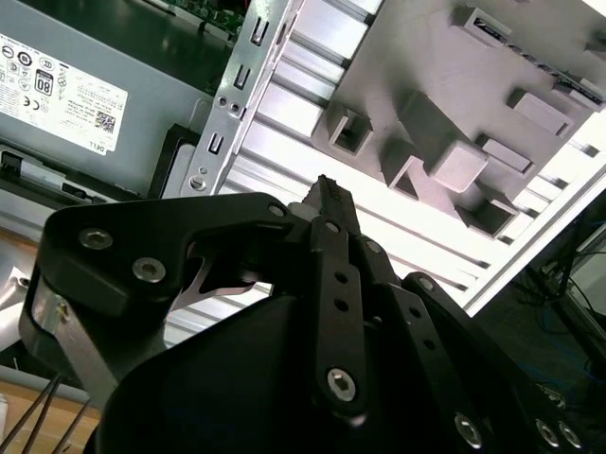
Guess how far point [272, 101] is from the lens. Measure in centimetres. 35.3
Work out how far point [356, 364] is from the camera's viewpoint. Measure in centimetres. 6.9
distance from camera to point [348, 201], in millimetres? 146
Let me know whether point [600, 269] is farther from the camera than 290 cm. No.
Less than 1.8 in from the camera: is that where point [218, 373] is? No.
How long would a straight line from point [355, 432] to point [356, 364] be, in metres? 0.012
